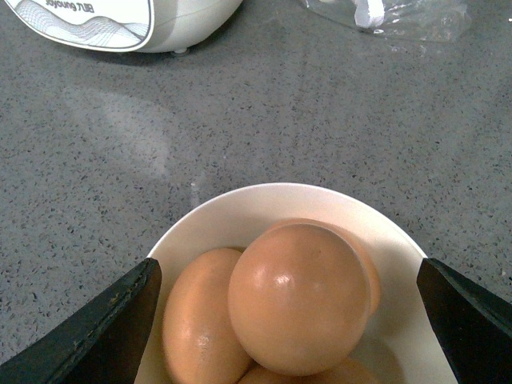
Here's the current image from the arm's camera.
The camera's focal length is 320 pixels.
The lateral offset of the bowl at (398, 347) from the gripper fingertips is two inches right.
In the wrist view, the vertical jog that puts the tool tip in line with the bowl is two inches down.
